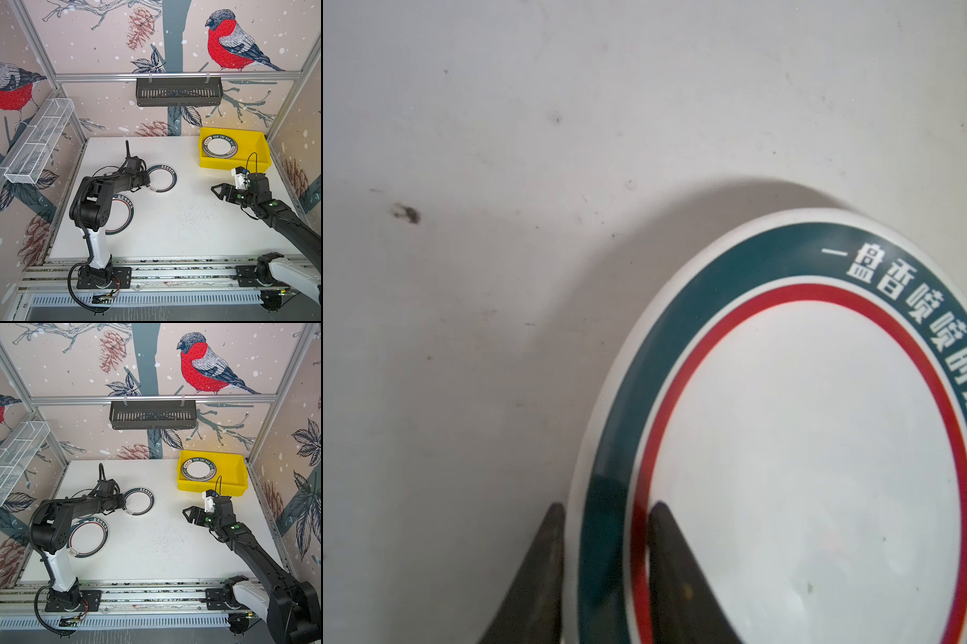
Query: How far is the spot at pixel column 435, row 591 from where the picture was taken?
Result: 8.3cm
Query: Where along the depth axis is the plate seen at column 818, row 474, counting from the camera?
Result: 12.8cm
Query: Guess how far the spot at pixel column 854, row 545 is from the lens.
Result: 13.3cm
Query: If I'm looking through this camera, how far away is the spot at pixel column 752, row 128?
Result: 13.5cm
